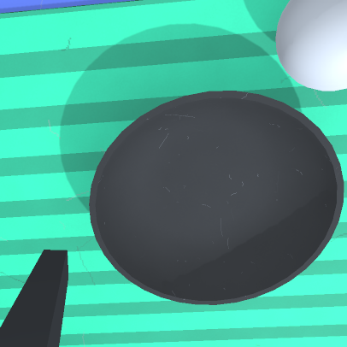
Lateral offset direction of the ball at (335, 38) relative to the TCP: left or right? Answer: right
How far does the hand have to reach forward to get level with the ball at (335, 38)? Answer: 2.3 inches
